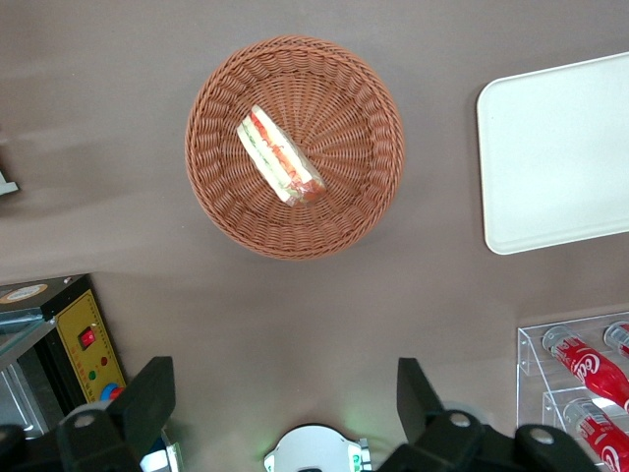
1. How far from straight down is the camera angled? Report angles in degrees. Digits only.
17
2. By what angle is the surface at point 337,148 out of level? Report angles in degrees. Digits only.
4
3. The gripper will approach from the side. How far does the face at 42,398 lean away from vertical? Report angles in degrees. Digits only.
58
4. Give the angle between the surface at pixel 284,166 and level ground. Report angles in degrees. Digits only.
41
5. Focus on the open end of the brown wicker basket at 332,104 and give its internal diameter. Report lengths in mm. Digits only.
274
